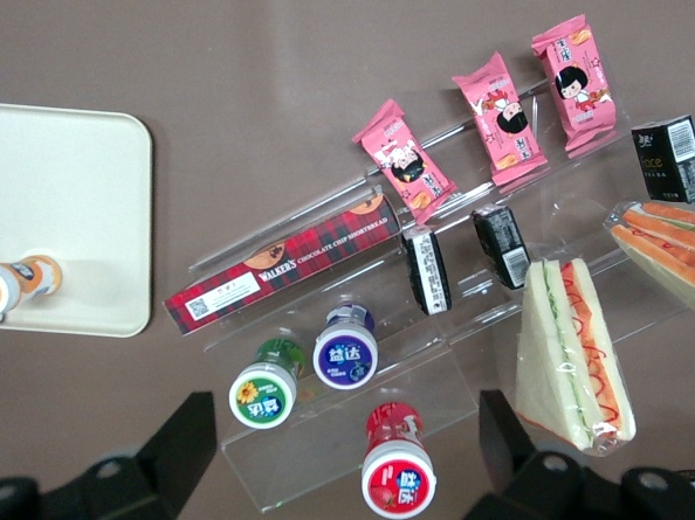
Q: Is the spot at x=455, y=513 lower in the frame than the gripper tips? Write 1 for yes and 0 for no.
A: 1
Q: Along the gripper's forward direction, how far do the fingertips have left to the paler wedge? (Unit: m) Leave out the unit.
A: 0.179
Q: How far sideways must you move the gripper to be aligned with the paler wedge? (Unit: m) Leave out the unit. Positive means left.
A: -0.155
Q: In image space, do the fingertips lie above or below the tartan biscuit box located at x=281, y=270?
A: below
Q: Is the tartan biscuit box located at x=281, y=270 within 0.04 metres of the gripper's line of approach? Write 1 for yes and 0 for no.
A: 0
